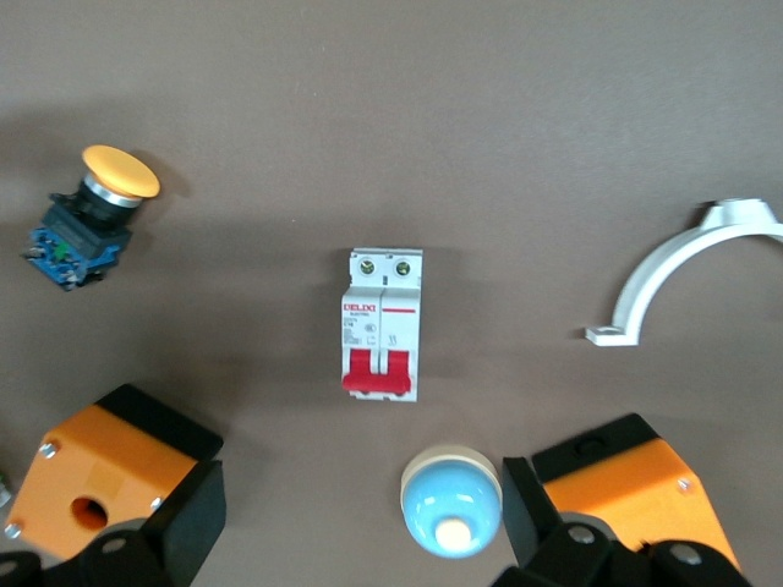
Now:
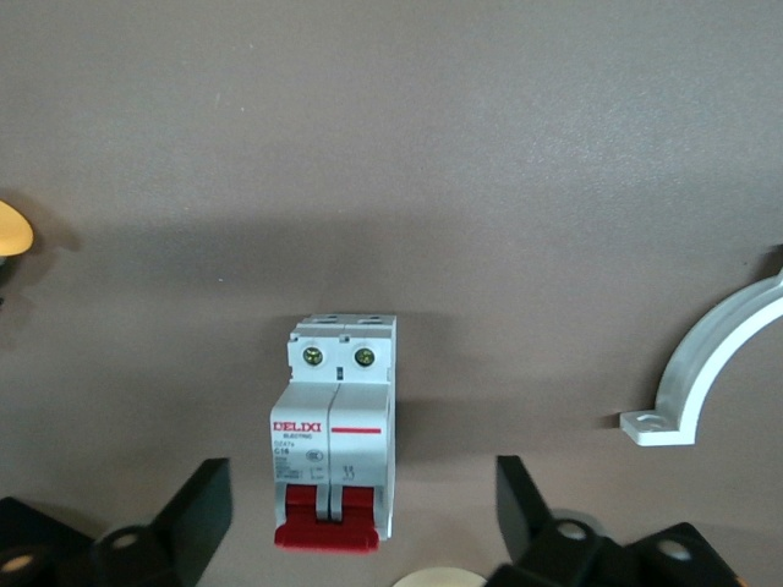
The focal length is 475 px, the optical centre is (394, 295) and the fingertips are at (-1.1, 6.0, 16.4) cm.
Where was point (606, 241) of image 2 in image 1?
[578, 197]
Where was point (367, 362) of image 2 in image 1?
[404, 272]
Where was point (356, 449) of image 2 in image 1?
[398, 324]
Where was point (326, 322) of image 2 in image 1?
[373, 249]
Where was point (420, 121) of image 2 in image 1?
[444, 105]
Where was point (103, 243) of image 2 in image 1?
[207, 192]
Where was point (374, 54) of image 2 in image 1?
[413, 55]
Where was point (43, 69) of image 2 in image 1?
[171, 62]
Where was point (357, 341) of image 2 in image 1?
[398, 257]
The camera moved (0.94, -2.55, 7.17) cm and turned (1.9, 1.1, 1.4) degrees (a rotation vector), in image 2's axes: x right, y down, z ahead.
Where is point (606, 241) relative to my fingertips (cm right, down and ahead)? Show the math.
Same point in image 1: (578, 197)
Lens distortion: small
Corrected for the turn = (578, 197) rotated by (-1.9, -1.1, -1.4) degrees = (564, 210)
Disparity in x = 564 − 606 = -42 px
Pixels from centre = 564 − 394 = 170 px
Depth = (focal length × move right − pixels from centre × move ahead) ÷ disparity = (475 × 0.94 − 170 × 7.17) ÷ (-42) = (446.5 − 1218.9) ÷ (-42) = -772.4 ÷ (-42) = 18.4 cm
Right of the camera = (x − centre x) × depth ÷ focal length = (606 − 394) × 18.4 ÷ 475 = 8.2 cm
Down from the camera = (y − centre y) × depth ÷ focal length = (241 − 295) × 18.4 ÷ 475 = -2.1 cm
From the fingertips = (right, down, depth) − fingertips = (8.2, -2.1, 18.4) − (-1.1, 6.0, 16.4) = (9.3, -8.1, 2.0) cm
Would the fingertips close on that exact spot? no
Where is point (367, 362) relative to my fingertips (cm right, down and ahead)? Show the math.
Same point in image 1: (404, 272)
Lens distortion: small
Corrected for the turn = (404, 272) rotated by (-1.9, -1.1, -1.4) degrees = (395, 288)
Disparity in y = 288 − 362 = -74 px
Pixels from centre = 288 − 295 = -7 px
Depth = (focal length × move down − pixels from centre × move ahead) ÷ disparity = (475 × (-2.55) − (-7) × 7.17) ÷ (-74) = (-1211.25 − (-50.19)) ÷ (-74) = -1161.06 ÷ (-74) = 15.7 cm
Right of the camera = (x − centre x) × depth ÷ focal length = (367 − 394) × 15.7 ÷ 475 = -0.9 cm
Down from the camera = (y − centre y) × depth ÷ focal length = (362 − 295) × 15.7 ÷ 475 = 2.2 cm
From the fingertips = (right, down, depth) − fingertips = (-0.9, 2.2, 15.7) − (-1.1, 6.0, 16.4) = (0.2, -3.8, -0.7) cm
Would the fingertips close on that exact spot? no
